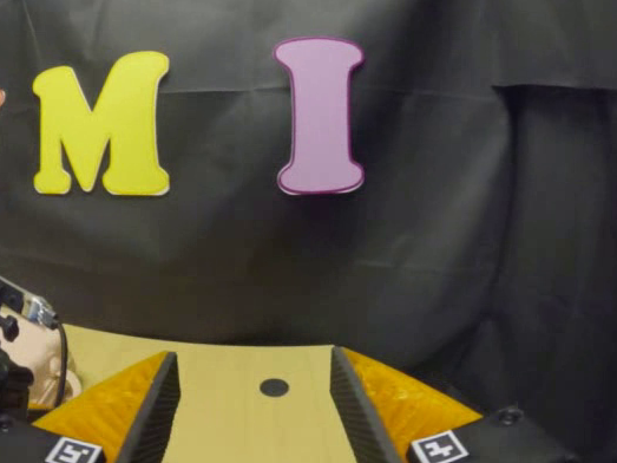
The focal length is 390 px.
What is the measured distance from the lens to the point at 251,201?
0.724 m

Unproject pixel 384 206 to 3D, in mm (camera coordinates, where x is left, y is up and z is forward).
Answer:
(-150, 57, 749)

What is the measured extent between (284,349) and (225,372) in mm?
151

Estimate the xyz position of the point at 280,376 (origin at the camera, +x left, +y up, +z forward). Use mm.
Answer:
(47, -321, 712)

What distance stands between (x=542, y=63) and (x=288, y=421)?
0.898 metres

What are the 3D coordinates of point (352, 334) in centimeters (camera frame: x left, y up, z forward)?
(-10.1, -25.4, 81.9)

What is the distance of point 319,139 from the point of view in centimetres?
69.7

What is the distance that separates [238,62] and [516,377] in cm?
97.7

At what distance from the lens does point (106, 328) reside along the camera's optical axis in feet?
2.605

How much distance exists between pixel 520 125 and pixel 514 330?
1.667 feet

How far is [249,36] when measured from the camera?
641 millimetres

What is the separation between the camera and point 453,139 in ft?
2.398

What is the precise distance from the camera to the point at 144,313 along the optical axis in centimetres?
78.4

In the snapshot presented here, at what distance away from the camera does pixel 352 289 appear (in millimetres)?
790

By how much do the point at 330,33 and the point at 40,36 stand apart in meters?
0.645

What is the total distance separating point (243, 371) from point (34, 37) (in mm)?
963

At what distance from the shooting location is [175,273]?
757 millimetres

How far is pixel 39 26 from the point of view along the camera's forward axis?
1.975 ft
